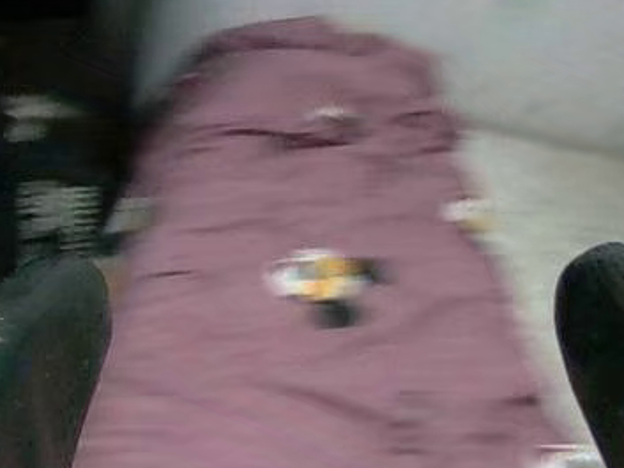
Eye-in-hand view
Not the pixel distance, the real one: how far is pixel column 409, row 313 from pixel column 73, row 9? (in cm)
59.8 centimetres.
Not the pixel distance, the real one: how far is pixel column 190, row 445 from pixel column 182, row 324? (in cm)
13.5 centimetres.
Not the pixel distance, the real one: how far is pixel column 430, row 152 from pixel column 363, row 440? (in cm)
62.1 centimetres.
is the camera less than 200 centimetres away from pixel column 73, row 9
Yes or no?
Yes.
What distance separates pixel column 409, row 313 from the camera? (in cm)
71.0 centimetres.
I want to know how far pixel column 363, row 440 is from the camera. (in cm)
53.7 centimetres.
